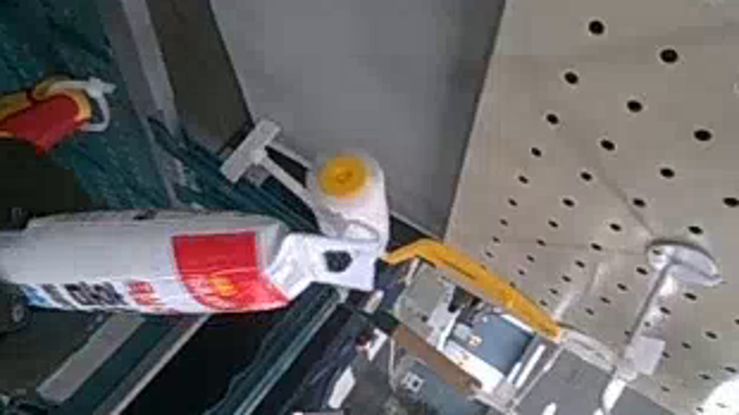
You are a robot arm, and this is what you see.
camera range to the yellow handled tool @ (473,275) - 29.4 centimetres
